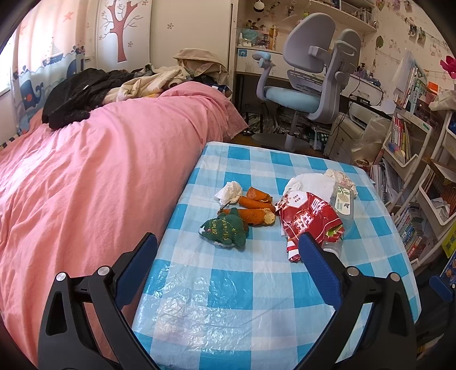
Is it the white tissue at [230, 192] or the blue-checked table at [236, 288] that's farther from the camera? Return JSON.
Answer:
{"value": "white tissue"}
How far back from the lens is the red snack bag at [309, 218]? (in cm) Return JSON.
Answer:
{"value_cm": 24.7}
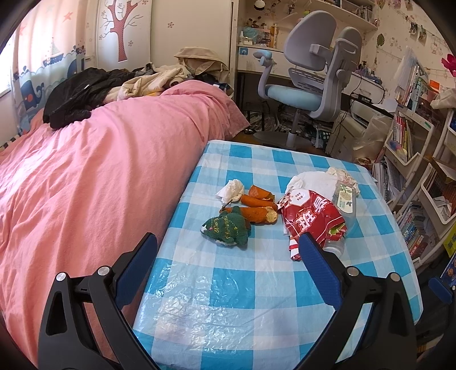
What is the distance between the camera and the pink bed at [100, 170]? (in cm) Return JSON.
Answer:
{"value_cm": 27.1}
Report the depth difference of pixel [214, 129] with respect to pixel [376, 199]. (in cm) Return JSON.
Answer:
{"value_cm": 20.8}
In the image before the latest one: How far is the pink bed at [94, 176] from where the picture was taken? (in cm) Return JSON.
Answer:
{"value_cm": 25.7}
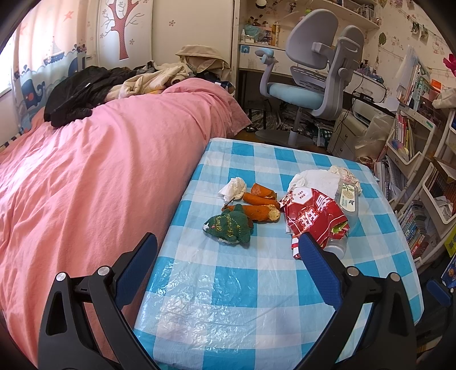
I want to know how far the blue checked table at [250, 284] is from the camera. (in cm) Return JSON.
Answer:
{"value_cm": 19.6}
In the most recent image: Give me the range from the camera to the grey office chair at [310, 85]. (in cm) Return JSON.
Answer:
{"value_cm": 62.0}
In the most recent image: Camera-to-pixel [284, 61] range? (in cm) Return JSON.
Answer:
{"value_cm": 93.8}
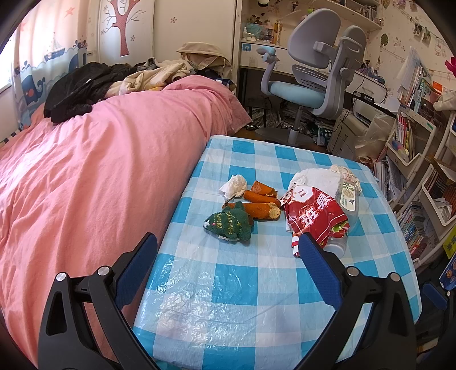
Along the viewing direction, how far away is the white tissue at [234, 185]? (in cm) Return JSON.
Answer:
{"value_cm": 30.7}
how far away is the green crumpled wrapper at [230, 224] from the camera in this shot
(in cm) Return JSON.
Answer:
{"value_cm": 23.8}
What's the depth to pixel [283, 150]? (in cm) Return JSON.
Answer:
{"value_cm": 44.4}
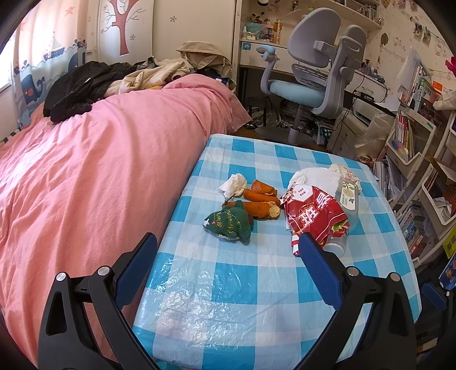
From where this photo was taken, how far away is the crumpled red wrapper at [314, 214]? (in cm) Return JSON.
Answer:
{"value_cm": 24.6}
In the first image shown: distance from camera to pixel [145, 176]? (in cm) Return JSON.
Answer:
{"value_cm": 28.5}
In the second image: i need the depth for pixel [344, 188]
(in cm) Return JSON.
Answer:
{"value_cm": 27.3}
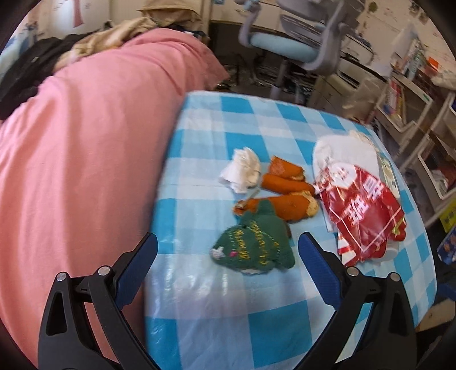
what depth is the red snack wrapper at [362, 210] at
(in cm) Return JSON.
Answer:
{"value_cm": 15.0}
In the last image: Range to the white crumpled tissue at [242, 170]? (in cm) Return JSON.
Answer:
{"value_cm": 17.9}
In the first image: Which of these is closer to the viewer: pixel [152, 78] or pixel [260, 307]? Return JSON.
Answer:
{"value": "pixel [260, 307]"}
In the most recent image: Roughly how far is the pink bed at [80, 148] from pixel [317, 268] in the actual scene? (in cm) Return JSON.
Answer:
{"value_cm": 21.5}
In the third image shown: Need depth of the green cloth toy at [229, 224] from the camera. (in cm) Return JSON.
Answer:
{"value_cm": 23.9}
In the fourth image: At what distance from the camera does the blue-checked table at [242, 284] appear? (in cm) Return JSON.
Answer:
{"value_cm": 19.4}
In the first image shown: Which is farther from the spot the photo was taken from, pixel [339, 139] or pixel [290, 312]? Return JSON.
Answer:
{"value": "pixel [339, 139]"}
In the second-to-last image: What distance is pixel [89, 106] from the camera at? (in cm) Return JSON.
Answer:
{"value_cm": 54.7}
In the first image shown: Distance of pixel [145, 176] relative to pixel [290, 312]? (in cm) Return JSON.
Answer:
{"value_cm": 30.9}
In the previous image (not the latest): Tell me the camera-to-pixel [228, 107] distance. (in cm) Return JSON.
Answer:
{"value_cm": 68.2}
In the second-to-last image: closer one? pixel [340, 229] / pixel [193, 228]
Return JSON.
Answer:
{"value": "pixel [340, 229]"}
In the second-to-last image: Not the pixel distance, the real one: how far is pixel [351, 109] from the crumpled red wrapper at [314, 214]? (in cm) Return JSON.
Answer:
{"value_cm": 133.4}
